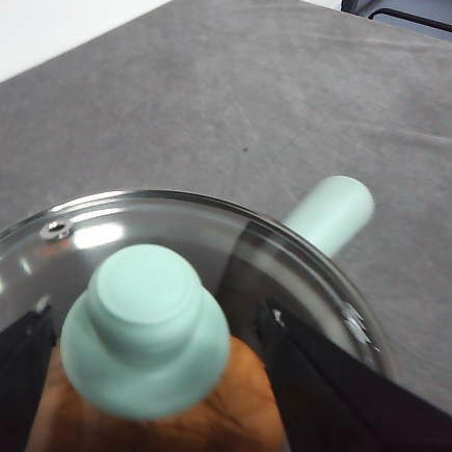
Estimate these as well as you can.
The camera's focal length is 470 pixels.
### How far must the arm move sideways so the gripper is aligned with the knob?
left: 4 millimeters

